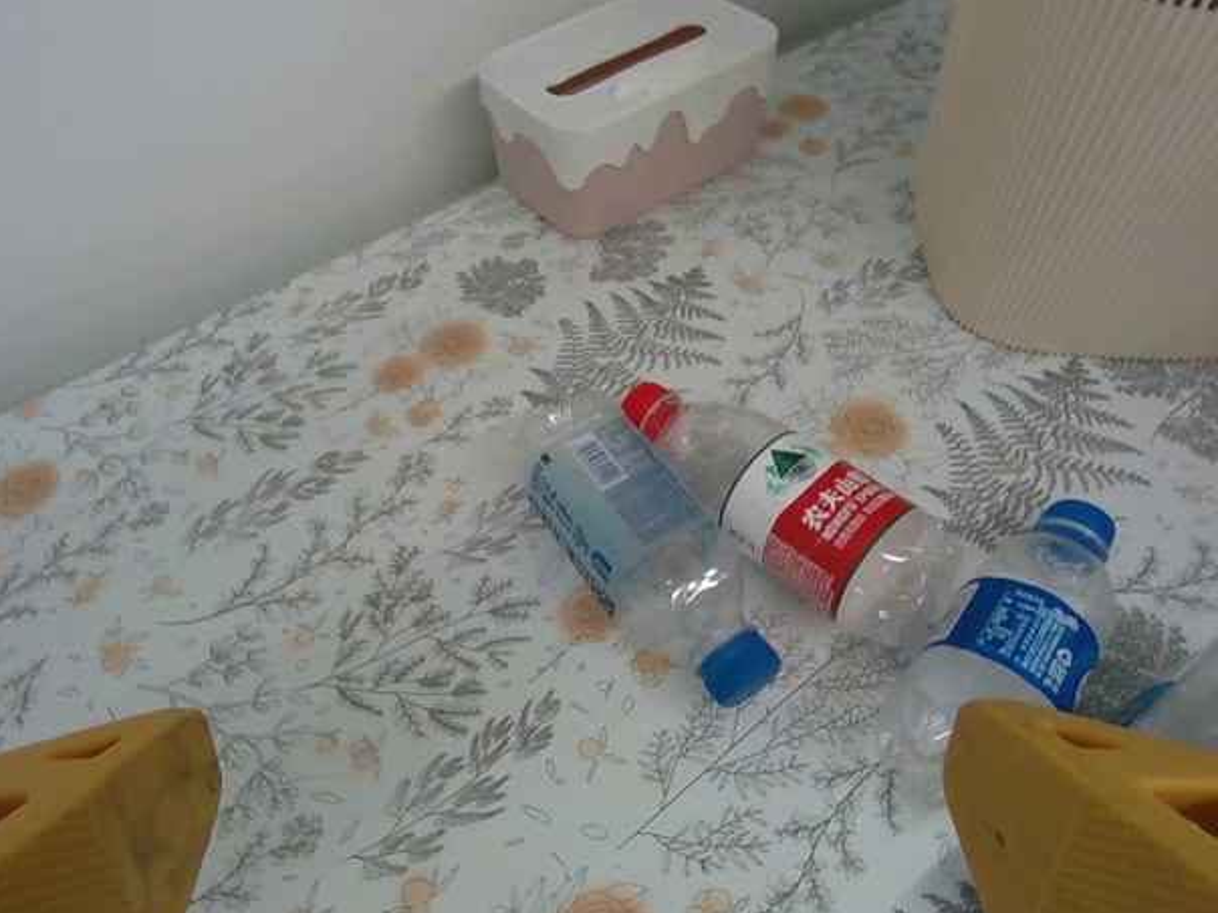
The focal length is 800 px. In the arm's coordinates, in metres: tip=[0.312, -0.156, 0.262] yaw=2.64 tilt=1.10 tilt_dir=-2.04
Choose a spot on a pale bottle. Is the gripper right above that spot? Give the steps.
Pale bottle: pixel (632, 531)
Spot straight below the gripper: below the picture
Error right in the picture ≈ 0.009 m
Error up in the picture ≈ 0.156 m
Picture right, in the arm's axes = (cos(yaw), sin(yaw)) = (cos(2.64), sin(2.64)) = (-0.877, 0.481)
Picture up, in the arm's axes = (-sin(yaw), cos(yaw)) = (-0.481, -0.877)
Move = error right × picture right + error up × picture up = 0.009 × (-0.877, 0.481) + 0.156 × (-0.481, -0.877) = (-0.083, -0.132) m
Goal = tip + move = (0.312, -0.156) + (-0.083, -0.132) = (0.229, -0.288) m
Distance to move = √((-0.083)² + (-0.132)²) = 0.156 m
Lined up (within 0.02 m)? 0.156 ≥ 0.02, so no
